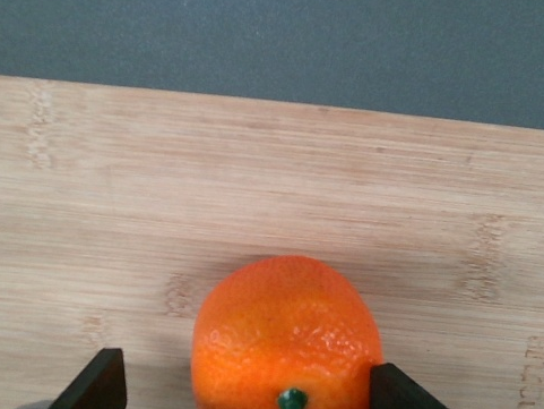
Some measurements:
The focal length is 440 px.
### How much space is there between your fingertips and the orange?
[1] 0.029 metres
[2] 0.013 metres
[3] 0.020 metres
[4] 0.042 metres
4

### Report the horizontal and vertical correction that brings the gripper in line with the cutting board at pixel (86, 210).
[1] 0.069 metres right, 0.061 metres up
[2] 0.069 metres right, 0.061 metres down
[3] 0.069 metres left, 0.061 metres up
[4] 0.069 metres left, 0.061 metres down
3

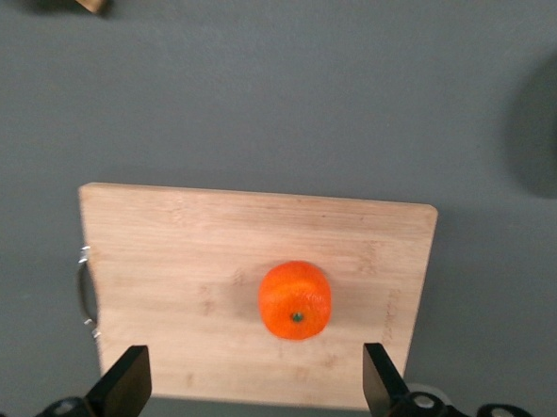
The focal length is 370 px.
### How much space is there between your fingertips and the wooden board at pixel (180, 256)?
[1] 0.121 metres
[2] 0.213 metres
2

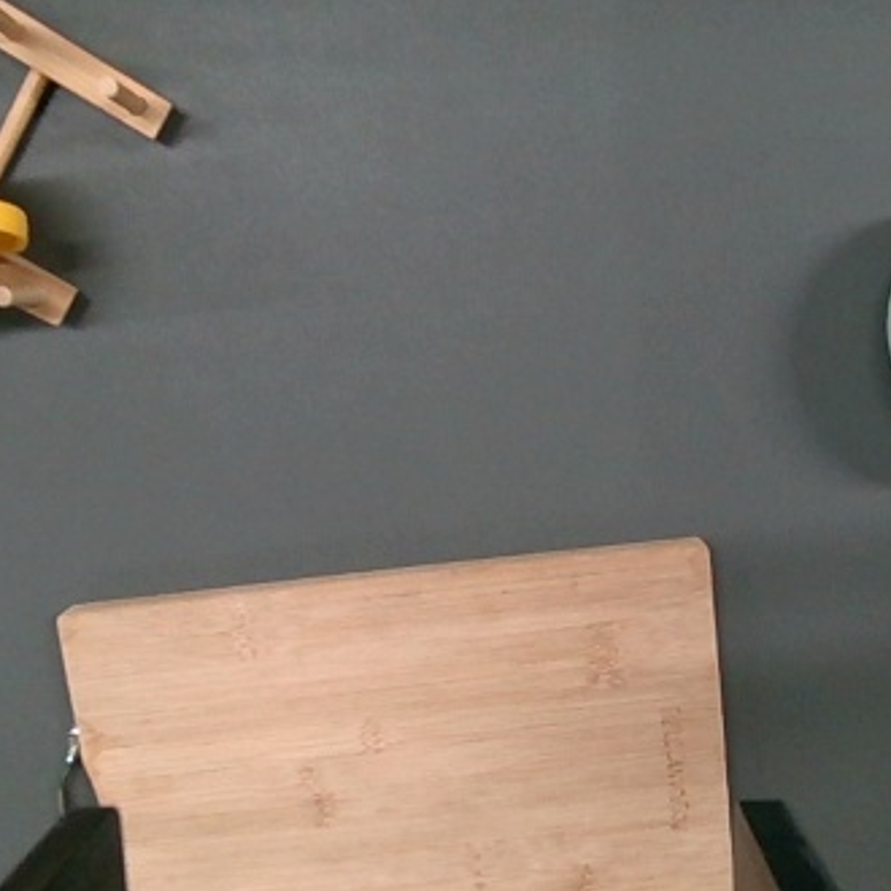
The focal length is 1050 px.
### How much space is there between your fingertips and the wooden board at pixel (417, 787)?
[1] 0.391 metres
[2] 0.149 metres
[3] 0.633 metres
[4] 0.241 metres
1

